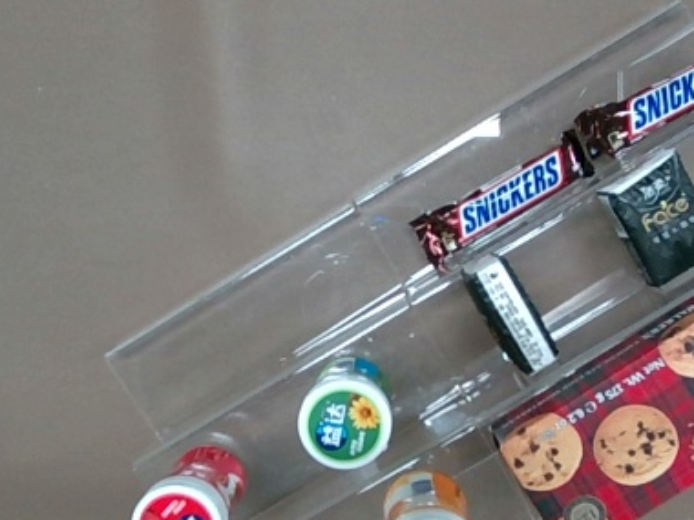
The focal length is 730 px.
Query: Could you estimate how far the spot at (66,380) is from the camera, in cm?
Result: Somewhere near 60 centimetres.
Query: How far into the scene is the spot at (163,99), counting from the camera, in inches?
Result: Approximately 23 inches.
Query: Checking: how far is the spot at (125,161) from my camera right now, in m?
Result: Depth: 0.59 metres.
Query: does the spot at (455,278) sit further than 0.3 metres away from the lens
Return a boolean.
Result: True
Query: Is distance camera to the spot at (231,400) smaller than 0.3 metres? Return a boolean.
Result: False
